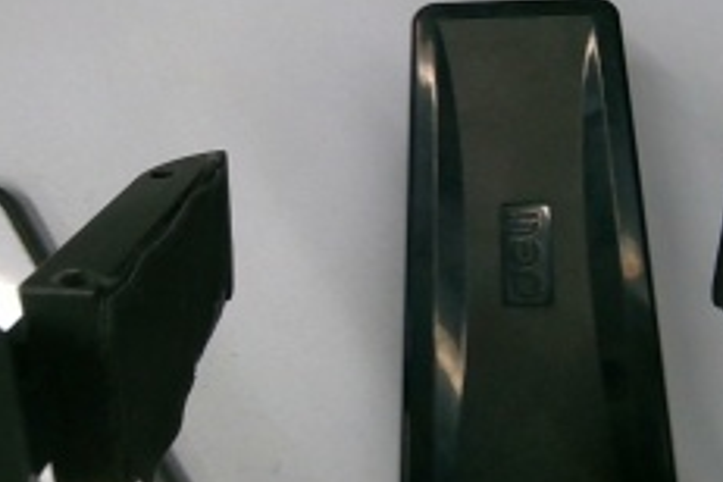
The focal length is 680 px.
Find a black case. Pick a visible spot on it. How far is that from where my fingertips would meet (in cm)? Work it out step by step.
Where the fingertips would meet: at (459, 183), depth ≈ 11.2 cm
Black case: at (533, 286), depth ≈ 13.1 cm
Forward = object depth − fingertip depth = 13.1 − 11.2 = 1.9 cm
Right of the fingertips ≈ 1.6 cm
Down from the fingertips ≈ 2.1 cm
Total distance = √(forward² + right² + down²) = √(1.9² + 1.6² + 2.1²) = 3.3 cm
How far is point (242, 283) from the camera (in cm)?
16.7
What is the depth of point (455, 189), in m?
0.140
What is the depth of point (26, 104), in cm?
19.6
